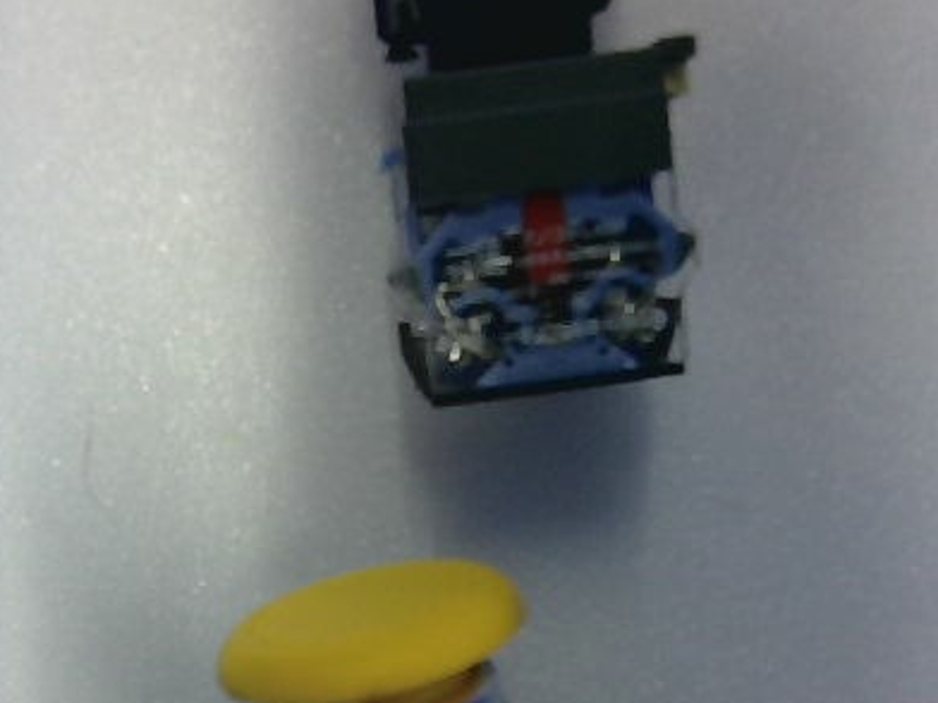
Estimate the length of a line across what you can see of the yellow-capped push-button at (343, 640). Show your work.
Real size ≈ 4.1 cm
Opposite edges: (220, 665), (523, 604)
Apparent size = √((523 − 220)² + (665 − 604)²) = 309 px
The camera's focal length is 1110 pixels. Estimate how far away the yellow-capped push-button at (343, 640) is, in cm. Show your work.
Depth = focal length × real size ÷ apparent size = 1110 × 4.1 ÷ 309 = 14.7 cm
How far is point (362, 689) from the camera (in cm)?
13.4
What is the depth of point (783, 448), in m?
0.170
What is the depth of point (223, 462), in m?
0.168
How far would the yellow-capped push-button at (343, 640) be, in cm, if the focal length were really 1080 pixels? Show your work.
Depth = focal length × real size ÷ apparent size = 1080 × 4.1 ÷ 309 = 14.3 cm
